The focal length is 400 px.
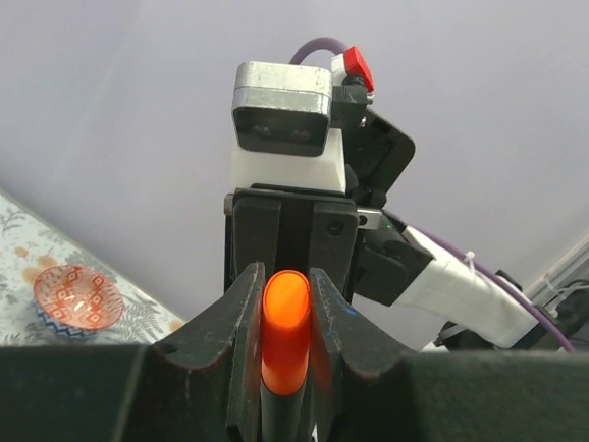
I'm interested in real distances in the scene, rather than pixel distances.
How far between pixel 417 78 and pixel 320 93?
0.504 meters

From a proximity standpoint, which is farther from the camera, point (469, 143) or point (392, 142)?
point (469, 143)

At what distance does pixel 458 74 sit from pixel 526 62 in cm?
9.7

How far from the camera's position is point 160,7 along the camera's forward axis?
2.061 ft

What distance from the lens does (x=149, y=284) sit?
718 mm

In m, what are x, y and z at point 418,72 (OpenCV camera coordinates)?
(0.188, -0.224, 0.609)

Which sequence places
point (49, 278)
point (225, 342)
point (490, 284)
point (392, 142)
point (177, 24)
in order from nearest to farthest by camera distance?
point (225, 342), point (392, 142), point (490, 284), point (49, 278), point (177, 24)

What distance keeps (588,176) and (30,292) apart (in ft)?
2.724

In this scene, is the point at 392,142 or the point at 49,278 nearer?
the point at 392,142

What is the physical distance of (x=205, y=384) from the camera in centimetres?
4.4

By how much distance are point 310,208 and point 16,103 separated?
0.745m

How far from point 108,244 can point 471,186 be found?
2.092ft

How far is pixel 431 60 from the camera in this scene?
602 mm

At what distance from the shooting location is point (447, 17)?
587 millimetres

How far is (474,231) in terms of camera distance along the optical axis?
0.662m

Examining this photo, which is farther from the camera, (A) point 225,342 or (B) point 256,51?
(B) point 256,51

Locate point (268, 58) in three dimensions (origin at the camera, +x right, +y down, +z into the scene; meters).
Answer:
(-0.041, -0.254, 0.628)

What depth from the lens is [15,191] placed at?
0.670 metres

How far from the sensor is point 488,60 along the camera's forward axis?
0.594 meters

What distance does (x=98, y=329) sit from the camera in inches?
20.19

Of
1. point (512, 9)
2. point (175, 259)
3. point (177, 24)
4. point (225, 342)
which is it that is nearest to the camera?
point (225, 342)

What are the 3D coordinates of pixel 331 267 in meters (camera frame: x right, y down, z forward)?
(0.018, 0.022, 0.190)

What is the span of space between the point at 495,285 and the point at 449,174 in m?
0.306
